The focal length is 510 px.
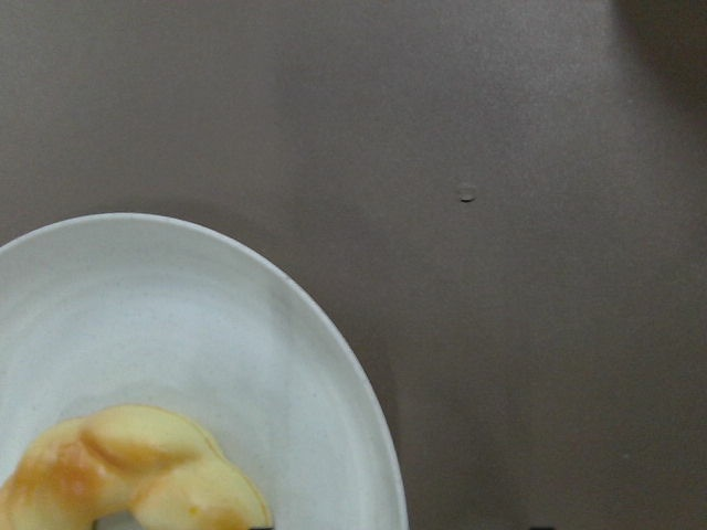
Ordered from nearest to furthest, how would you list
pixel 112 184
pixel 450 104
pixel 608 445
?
1. pixel 608 445
2. pixel 450 104
3. pixel 112 184

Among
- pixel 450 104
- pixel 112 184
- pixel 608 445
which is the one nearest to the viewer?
pixel 608 445

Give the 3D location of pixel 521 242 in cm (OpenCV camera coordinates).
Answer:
(5.6, -0.7, 17.3)

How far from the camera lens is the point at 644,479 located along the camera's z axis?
157 millimetres

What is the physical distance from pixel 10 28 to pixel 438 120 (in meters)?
0.198

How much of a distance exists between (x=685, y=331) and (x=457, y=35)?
4.98 inches

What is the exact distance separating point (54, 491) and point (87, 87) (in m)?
0.158

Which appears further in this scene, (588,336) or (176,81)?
(176,81)

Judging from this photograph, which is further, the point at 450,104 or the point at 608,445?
the point at 450,104

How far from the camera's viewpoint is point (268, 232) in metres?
0.191

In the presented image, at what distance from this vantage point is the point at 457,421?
16.9 cm

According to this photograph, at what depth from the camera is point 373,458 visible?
6.48 inches

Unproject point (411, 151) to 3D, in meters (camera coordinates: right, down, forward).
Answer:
(0.020, -0.040, 0.184)

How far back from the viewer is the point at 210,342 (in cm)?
18.5

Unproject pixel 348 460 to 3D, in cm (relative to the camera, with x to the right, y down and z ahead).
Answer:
(-0.2, 6.5, 16.9)

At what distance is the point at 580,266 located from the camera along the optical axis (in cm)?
16.8

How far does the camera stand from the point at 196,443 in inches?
6.68

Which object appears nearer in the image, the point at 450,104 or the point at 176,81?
the point at 450,104

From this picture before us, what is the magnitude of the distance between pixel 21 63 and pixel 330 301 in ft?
0.581

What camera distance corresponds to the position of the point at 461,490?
167 mm

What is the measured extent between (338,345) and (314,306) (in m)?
0.015

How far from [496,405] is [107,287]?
14.6 centimetres

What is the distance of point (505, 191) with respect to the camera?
17.6 centimetres
